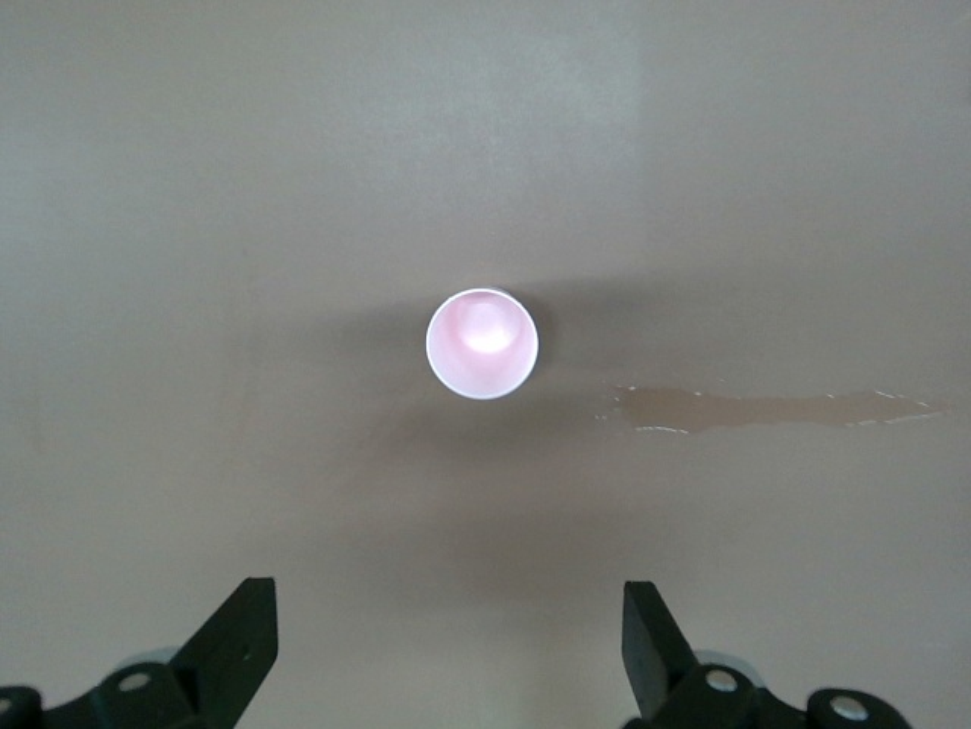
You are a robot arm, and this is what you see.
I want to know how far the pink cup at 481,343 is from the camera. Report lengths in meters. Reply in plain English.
The distance between the lens and the pink cup at 481,343 is 0.466 m.

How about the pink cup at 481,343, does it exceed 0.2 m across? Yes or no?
No.

